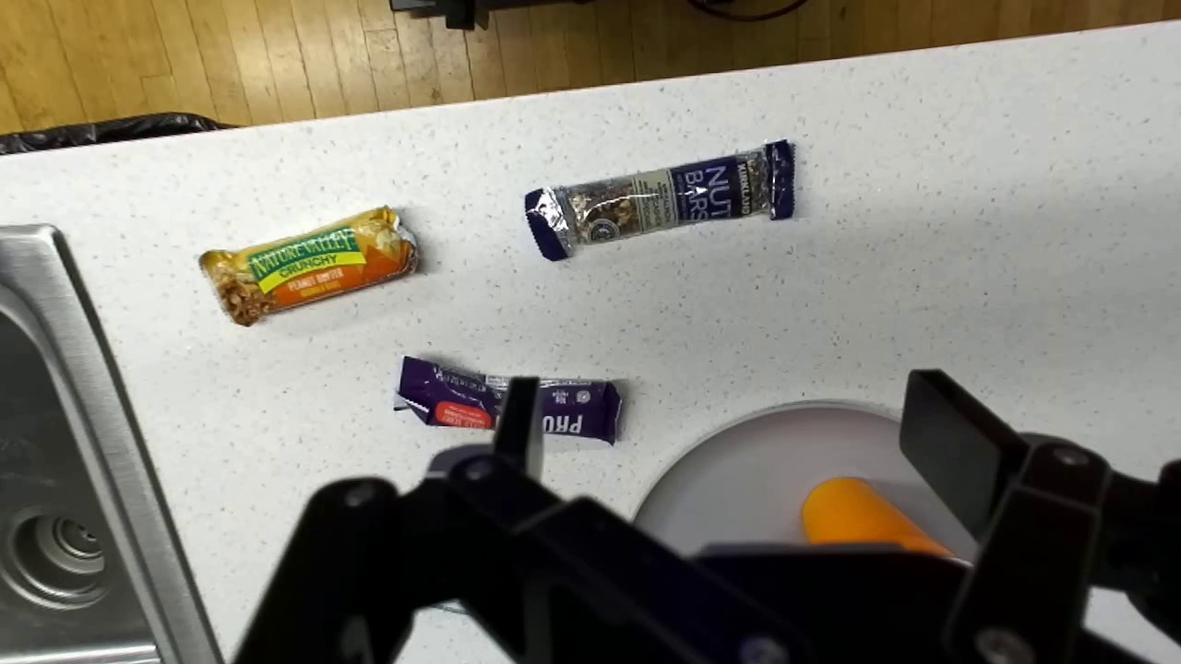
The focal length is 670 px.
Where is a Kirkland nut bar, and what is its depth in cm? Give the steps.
Position in the image: (659, 198)
Edges: (531, 230), (793, 177)
Size in pixels = sqrt((793 - 531)^2 + (230 - 177)^2) = 267 px
Actual size ≈ 16.0 cm
Depth = focal length * actual size / size in pixels = 670 * 16.0 / 267 = 40.1 cm
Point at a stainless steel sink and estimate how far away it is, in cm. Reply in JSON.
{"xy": [88, 388], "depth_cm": 45.4}
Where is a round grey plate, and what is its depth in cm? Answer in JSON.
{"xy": [737, 479], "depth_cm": 48.0}
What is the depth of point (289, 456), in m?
0.473
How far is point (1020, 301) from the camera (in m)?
0.443
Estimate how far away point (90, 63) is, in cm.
120.4
